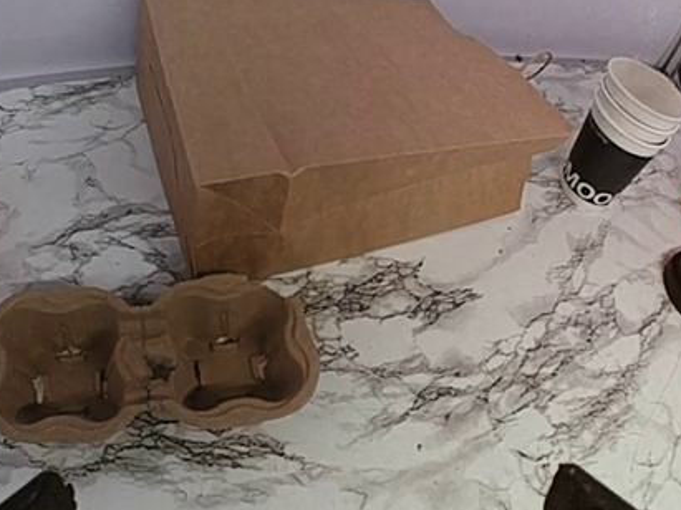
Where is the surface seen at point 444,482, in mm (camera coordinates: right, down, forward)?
(72, 155, 356)

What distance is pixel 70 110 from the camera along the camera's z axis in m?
0.490

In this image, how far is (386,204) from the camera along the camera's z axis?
0.427 m

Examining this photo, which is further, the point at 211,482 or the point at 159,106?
the point at 159,106

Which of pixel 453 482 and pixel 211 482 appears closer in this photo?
pixel 211 482

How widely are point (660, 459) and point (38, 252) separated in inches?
20.75

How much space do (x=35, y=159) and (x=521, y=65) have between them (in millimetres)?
600

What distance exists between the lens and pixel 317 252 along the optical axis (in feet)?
1.396

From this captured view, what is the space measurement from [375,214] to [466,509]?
22.7 cm

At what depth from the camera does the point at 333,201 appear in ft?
1.263

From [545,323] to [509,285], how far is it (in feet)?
0.150

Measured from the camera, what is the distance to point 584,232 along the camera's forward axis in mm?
525

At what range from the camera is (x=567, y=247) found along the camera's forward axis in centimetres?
50.8

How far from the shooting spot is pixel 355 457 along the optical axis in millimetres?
357

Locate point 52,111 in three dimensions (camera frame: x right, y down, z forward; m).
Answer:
(-0.282, -0.138, 0.485)

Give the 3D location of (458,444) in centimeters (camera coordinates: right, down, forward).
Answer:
(8.3, 13.4, 37.5)

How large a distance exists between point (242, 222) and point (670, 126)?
379 millimetres

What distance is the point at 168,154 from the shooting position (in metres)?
0.398

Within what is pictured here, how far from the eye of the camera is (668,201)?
59.0 cm

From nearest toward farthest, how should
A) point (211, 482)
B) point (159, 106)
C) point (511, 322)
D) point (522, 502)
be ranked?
point (211, 482), point (522, 502), point (159, 106), point (511, 322)

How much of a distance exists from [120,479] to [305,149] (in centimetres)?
24.1

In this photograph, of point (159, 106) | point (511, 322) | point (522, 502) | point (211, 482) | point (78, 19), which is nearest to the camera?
point (211, 482)

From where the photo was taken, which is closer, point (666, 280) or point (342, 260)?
point (342, 260)
